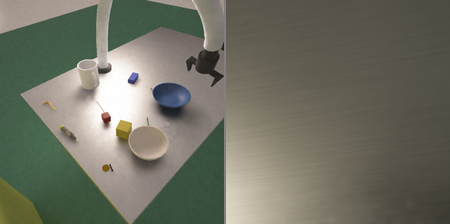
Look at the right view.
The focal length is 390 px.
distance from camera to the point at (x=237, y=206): 221 mm.
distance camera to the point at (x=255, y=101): 227 mm.
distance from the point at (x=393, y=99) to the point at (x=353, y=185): 51 mm.
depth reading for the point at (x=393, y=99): 206 mm.
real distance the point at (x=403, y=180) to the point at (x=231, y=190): 97 mm.
